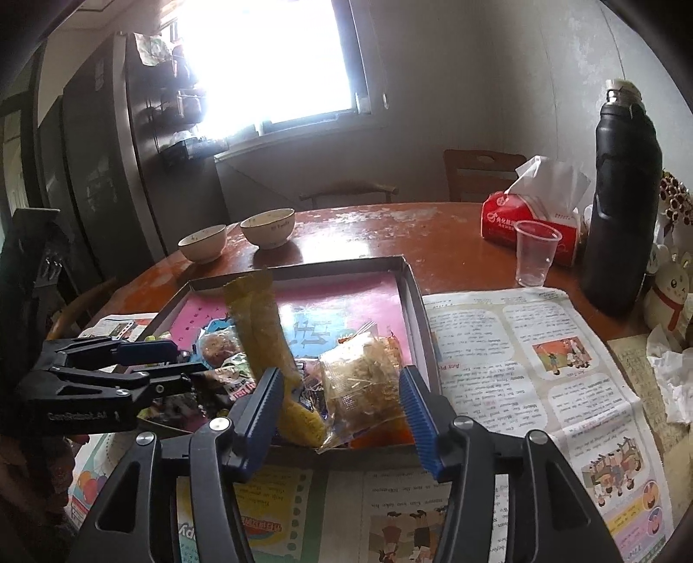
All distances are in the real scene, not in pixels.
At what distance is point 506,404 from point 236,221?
1505mm

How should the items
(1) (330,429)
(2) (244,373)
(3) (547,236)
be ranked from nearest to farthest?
(1) (330,429) < (2) (244,373) < (3) (547,236)

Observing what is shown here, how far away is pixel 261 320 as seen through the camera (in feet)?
0.411

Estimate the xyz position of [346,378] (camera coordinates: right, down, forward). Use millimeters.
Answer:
(2, 41, 140)

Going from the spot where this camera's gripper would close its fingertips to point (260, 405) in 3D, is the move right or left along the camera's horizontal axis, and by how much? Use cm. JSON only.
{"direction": "left", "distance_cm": 3.2}

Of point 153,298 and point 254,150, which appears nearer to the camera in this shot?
point 153,298

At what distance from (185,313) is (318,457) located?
0.276 metres

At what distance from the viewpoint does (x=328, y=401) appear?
13.5 cm

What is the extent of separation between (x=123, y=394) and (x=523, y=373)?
278mm

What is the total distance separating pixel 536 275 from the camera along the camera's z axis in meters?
0.270

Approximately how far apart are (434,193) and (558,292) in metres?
1.100

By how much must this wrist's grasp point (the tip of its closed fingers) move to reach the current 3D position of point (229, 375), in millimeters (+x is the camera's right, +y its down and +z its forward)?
(-73, 9, 23)

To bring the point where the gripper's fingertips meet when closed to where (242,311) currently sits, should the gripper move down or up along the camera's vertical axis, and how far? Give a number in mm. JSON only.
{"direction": "up", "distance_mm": 32}

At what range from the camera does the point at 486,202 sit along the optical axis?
15.17 inches

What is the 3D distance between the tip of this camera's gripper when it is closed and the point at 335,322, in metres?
0.137

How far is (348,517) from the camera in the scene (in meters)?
0.121

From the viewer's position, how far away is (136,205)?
69.2 cm

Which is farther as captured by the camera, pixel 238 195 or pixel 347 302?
pixel 238 195

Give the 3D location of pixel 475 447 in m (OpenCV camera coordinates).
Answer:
(0.039, 0.042, 0.063)

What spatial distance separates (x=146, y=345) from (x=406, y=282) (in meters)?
0.262

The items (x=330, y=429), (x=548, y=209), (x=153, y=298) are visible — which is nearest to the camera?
(x=330, y=429)

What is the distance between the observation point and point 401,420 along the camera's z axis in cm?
13.5

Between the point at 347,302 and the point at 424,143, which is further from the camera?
the point at 424,143

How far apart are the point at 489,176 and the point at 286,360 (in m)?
1.236

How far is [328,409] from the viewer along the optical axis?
0.134m

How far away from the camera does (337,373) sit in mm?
144

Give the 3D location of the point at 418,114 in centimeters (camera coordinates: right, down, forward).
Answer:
(36.0, -90.4, 100.8)
